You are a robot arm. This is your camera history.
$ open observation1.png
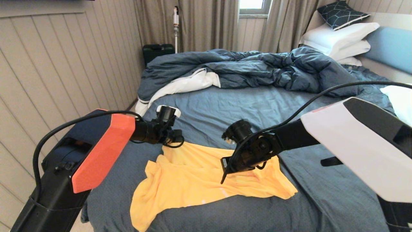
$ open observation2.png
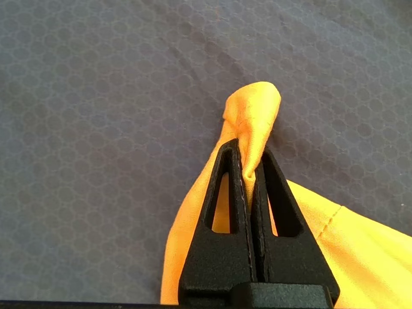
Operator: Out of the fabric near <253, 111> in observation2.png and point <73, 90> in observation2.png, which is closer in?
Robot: the fabric near <253, 111> in observation2.png
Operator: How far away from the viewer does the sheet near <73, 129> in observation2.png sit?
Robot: 5.4 inches
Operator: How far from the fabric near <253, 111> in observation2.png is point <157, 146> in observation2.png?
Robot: 1.9 inches
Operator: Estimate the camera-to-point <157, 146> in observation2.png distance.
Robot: 5.4 inches
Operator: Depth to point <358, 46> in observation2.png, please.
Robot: 5.7 inches
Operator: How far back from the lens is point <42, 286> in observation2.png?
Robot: 5.0 inches
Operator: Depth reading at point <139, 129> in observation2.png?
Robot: 5.4 inches
